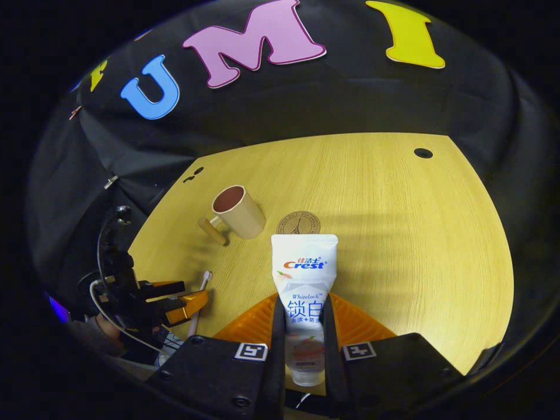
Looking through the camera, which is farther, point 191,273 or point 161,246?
point 161,246

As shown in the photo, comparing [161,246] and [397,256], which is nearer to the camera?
[397,256]

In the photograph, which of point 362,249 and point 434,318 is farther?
point 362,249

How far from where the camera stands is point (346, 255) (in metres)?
0.282

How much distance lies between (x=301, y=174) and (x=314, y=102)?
26.1cm

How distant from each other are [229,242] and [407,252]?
354 millimetres

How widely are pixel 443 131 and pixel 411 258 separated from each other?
1.652ft

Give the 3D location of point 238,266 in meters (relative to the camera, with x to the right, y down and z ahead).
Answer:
(-0.084, 0.125, 0.348)

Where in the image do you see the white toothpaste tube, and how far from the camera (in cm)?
(302, 274), 12.3 cm

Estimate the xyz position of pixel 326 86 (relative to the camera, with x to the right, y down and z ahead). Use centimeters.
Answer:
(11.6, -39.3, 40.5)

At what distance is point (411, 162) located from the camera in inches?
14.41

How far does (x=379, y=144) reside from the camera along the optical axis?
0.458 meters

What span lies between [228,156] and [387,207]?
0.653 metres

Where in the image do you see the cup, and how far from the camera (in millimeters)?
(236,213), 335 millimeters

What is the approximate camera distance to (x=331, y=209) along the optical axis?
0.363 m

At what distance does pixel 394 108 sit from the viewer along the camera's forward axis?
1.295 ft

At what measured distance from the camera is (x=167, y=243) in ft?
1.661

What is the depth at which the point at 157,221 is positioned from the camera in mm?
621

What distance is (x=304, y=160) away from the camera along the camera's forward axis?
0.524 metres
